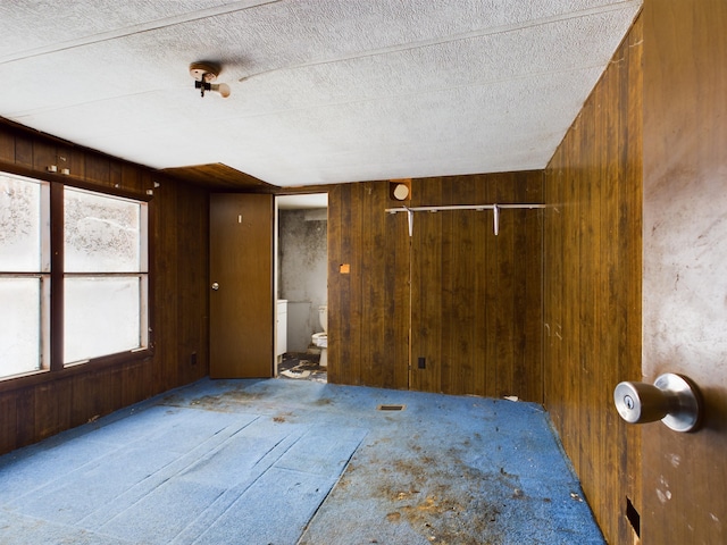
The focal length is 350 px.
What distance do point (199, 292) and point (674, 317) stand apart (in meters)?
4.14

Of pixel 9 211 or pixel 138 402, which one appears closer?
pixel 9 211

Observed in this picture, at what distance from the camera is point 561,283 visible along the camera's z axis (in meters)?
2.45

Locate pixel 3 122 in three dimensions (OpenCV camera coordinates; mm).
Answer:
(-2223, -931, 2189)

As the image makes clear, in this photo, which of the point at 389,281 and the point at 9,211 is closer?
the point at 9,211

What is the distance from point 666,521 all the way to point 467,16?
152cm

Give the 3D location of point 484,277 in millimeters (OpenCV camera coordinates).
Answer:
(1160, 49, 3396)

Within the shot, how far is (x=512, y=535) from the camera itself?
162 cm

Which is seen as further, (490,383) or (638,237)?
(490,383)

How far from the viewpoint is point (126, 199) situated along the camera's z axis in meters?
3.14

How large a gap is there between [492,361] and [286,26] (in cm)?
311

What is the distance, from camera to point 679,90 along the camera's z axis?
1.68 feet

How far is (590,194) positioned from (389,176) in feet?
6.71

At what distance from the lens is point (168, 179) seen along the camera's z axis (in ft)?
11.6

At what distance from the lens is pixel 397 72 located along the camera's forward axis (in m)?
1.66

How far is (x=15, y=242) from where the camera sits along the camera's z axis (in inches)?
93.7

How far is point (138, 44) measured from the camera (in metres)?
1.46

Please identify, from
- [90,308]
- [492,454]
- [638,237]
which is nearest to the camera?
[638,237]

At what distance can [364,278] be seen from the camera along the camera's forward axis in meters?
3.78

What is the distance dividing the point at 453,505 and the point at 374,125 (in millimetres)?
2233

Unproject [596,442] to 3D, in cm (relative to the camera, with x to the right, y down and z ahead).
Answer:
(110, 80, 167)

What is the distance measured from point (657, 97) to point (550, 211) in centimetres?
260

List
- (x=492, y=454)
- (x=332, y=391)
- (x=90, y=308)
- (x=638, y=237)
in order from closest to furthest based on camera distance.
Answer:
(x=638, y=237) < (x=492, y=454) < (x=90, y=308) < (x=332, y=391)
